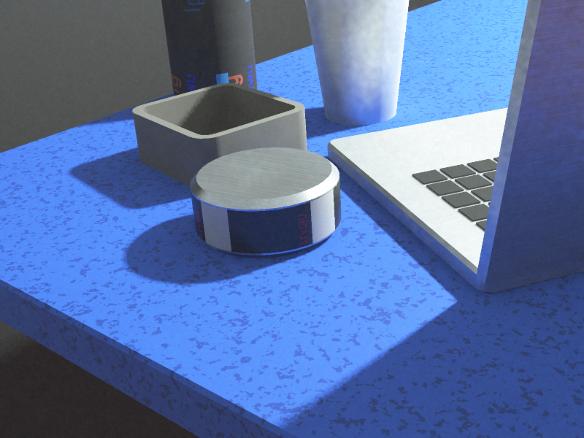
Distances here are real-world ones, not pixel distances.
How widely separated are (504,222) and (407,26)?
0.601 metres

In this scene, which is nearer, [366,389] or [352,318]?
[366,389]

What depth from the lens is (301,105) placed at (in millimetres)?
561

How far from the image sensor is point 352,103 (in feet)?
2.032

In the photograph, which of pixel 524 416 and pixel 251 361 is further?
pixel 251 361

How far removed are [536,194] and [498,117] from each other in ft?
0.786

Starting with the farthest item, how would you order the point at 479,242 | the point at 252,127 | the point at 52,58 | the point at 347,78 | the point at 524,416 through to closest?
the point at 52,58 > the point at 347,78 > the point at 252,127 > the point at 479,242 > the point at 524,416

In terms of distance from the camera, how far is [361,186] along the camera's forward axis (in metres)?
0.516

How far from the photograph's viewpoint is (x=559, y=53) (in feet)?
1.044

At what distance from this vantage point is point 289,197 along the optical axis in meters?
0.429

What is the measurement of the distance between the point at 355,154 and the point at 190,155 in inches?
4.29

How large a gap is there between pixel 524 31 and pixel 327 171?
0.164m

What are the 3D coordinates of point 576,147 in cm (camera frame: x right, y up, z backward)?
(12.3, 3.1, -35.2)

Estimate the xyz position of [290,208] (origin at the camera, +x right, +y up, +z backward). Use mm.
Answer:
(-1, 6, -428)

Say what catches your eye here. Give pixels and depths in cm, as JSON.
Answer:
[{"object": "tray", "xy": [212, 117], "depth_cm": 62.2}]

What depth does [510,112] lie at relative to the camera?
0.335 metres

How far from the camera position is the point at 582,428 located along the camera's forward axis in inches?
11.94

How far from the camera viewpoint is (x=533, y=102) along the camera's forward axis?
32.8 cm
